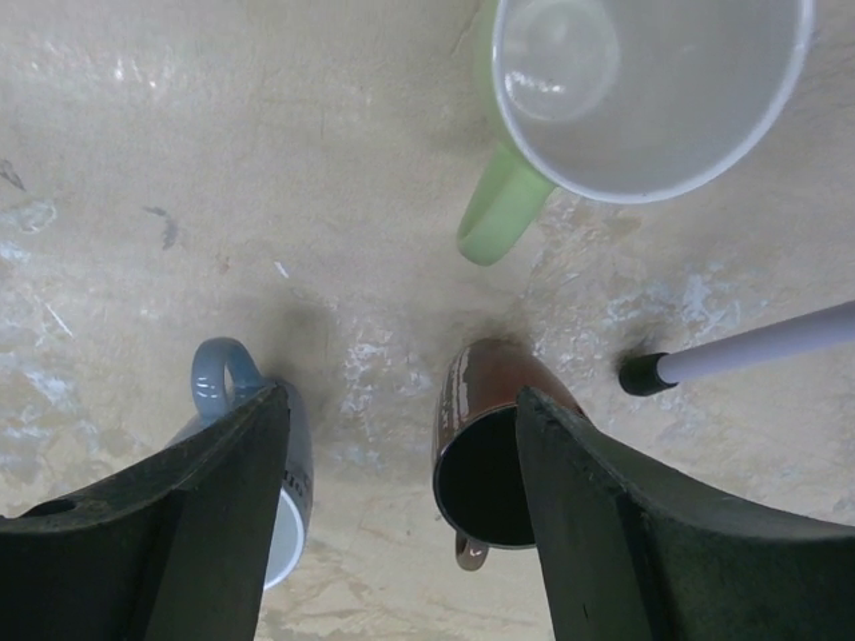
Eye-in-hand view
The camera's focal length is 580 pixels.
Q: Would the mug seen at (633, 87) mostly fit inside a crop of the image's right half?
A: yes
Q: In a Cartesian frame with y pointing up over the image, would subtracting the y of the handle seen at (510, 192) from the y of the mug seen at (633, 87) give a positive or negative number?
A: positive
